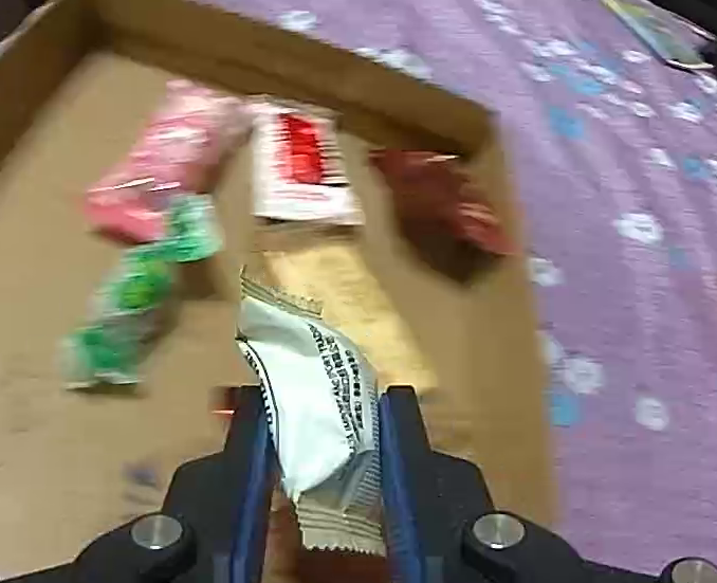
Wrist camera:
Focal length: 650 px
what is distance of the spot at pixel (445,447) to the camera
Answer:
21.8 centimeters
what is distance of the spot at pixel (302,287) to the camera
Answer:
22.2 centimeters
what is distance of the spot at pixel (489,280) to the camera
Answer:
26.0 centimeters
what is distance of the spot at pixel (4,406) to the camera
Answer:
16.4 centimeters
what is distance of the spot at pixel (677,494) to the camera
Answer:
24.5 centimeters
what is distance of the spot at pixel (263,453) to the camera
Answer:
10.3 centimeters
